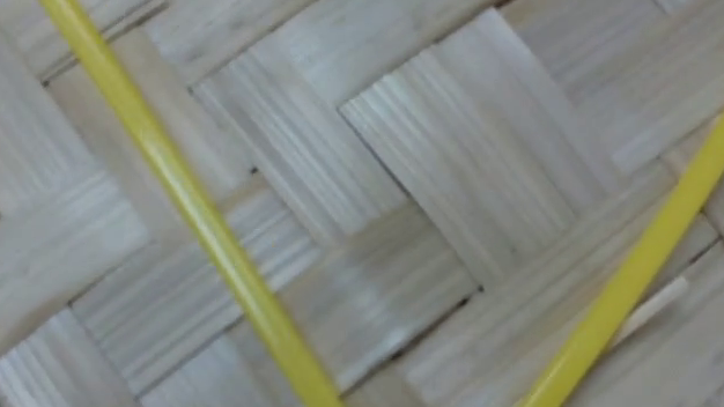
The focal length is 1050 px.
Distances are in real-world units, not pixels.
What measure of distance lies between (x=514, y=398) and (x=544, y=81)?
0.127 ft

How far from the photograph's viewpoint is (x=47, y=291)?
12.0 centimetres

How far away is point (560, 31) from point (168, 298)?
0.189ft

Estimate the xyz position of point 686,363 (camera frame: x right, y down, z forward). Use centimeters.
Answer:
(3.9, 1.9, 12.4)

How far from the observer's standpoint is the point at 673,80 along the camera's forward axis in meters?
0.131

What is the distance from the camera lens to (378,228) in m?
0.125

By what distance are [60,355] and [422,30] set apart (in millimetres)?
57

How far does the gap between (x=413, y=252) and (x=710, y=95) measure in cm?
4.2

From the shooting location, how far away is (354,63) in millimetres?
128

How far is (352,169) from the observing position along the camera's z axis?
0.125 metres

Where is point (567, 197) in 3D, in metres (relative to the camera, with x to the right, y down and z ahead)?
(0.025, -0.001, 0.127)

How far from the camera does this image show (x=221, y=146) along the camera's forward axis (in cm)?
12.5

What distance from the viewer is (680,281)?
0.125m

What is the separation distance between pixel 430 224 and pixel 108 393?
4.2cm

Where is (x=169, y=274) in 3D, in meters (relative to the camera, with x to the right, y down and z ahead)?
(-0.022, 0.008, 0.121)

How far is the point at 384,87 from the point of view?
128 millimetres

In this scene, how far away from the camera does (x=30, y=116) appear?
12.5 centimetres
